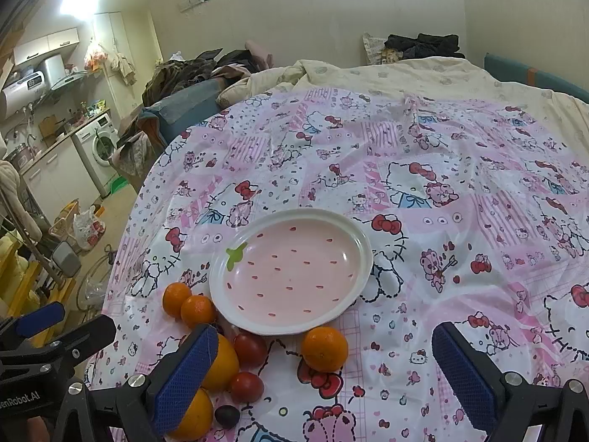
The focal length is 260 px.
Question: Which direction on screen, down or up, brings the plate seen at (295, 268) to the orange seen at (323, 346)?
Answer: down

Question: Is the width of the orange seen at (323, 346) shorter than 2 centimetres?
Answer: No.

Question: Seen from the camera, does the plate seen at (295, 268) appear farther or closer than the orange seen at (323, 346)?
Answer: farther

